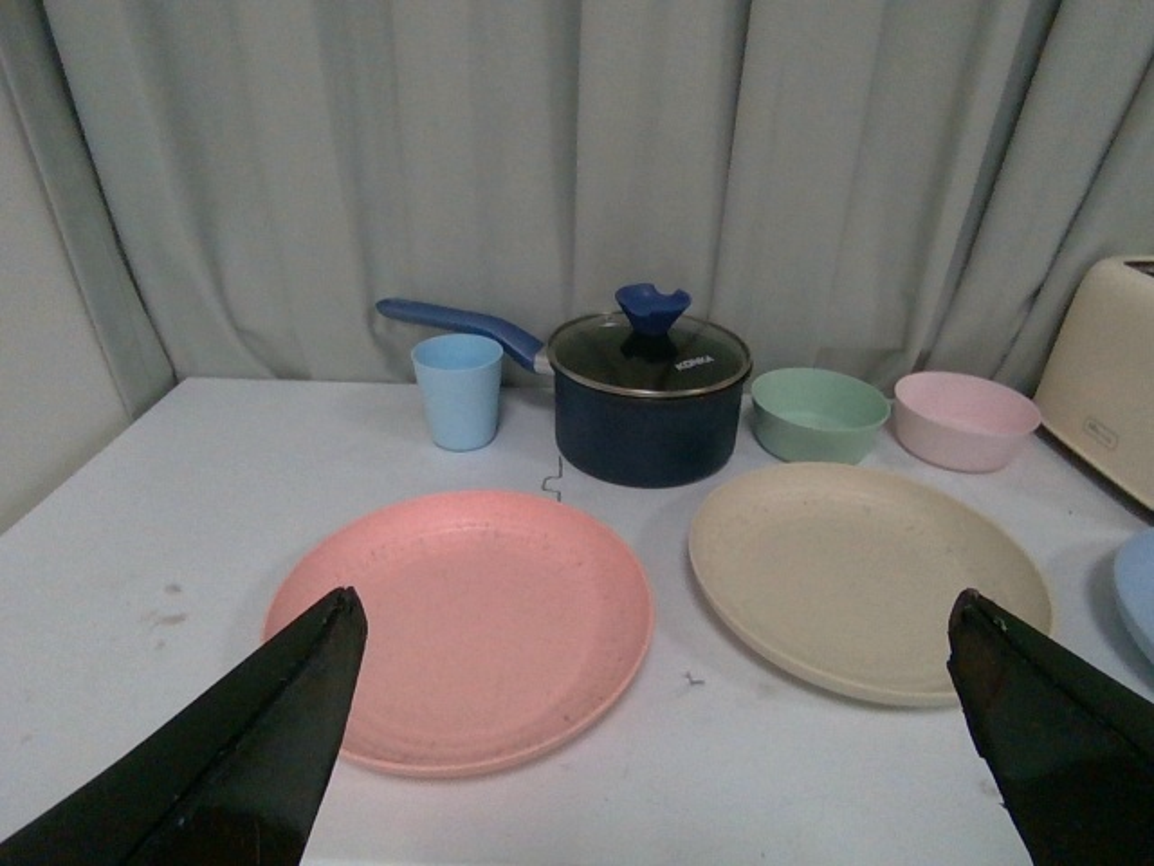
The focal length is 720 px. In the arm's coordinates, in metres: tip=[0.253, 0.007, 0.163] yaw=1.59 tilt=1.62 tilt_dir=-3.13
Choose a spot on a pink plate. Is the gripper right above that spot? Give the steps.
Pink plate: pixel (473, 623)
Going straight down, the gripper lands: below the image
Gap right in the image ≈ -0.063 m
Gap up in the image ≈ 0.264 m
Image right, in the arm's axes = (cos(yaw), sin(yaw)) = (cos(1.59), sin(1.59)) = (-0.019, 1.000)
Image up, in the arm's axes = (-sin(yaw), cos(yaw)) = (-1.000, -0.019)
Move = gap right · image right + gap up · image up = -0.063 · (-0.019, 1.000) + 0.264 · (-1.000, -0.019) = (-0.263, -0.068) m
Goal = tip + move = (0.253, 0.007) + (-0.263, -0.068) = (-0.010, -0.061) m
Length of the move = √((-0.263)² + (-0.068)²) = 0.272 m
Lined up (within 0.02 m)? 0.272 ≥ 0.02, so no
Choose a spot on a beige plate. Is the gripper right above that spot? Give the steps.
Beige plate: pixel (866, 574)
Going straight down, the gripper lands: below the image
Gap right in the image ≈ 0.198 m
Gap up in the image ≈ 0.308 m
Image right, in the arm's axes = (cos(yaw), sin(yaw)) = (cos(1.59), sin(1.59)) = (-0.019, 1.000)
Image up, in the arm's axes = (-sin(yaw), cos(yaw)) = (-1.000, -0.019)
Move = gap right · image right + gap up · image up = 0.198 · (-0.019, 1.000) + 0.308 · (-1.000, -0.019) = (-0.312, 0.192) m
Goal = tip + move = (0.253, 0.007) + (-0.312, 0.192) = (-0.059, 0.199) m
Length of the move = √((-0.312)² + 0.192²) = 0.366 m
Lined up (within 0.02 m)? 0.366 ≥ 0.02, so no
